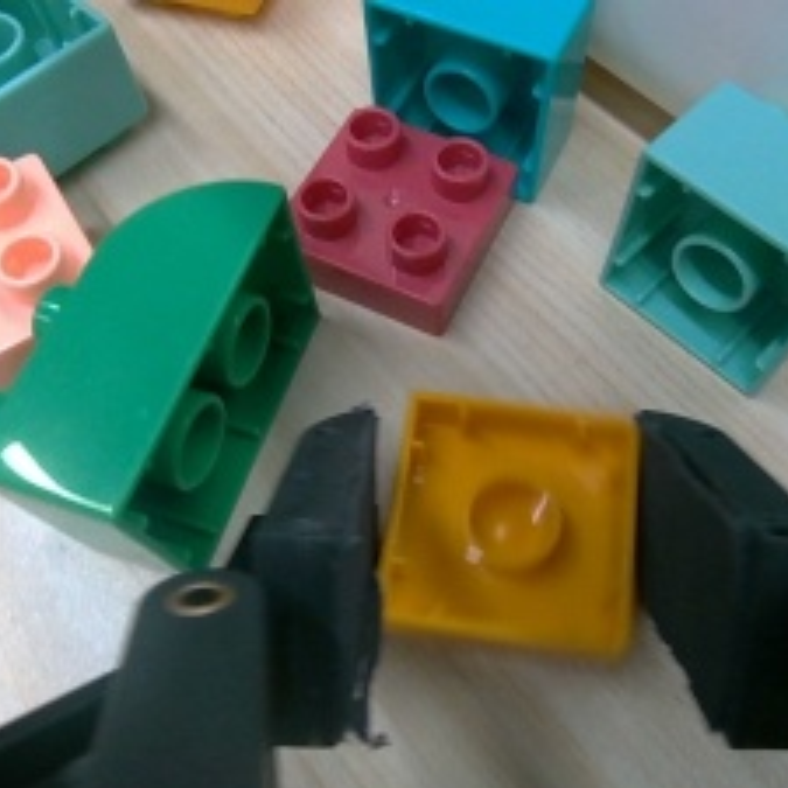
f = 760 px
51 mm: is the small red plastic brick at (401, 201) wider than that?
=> nope
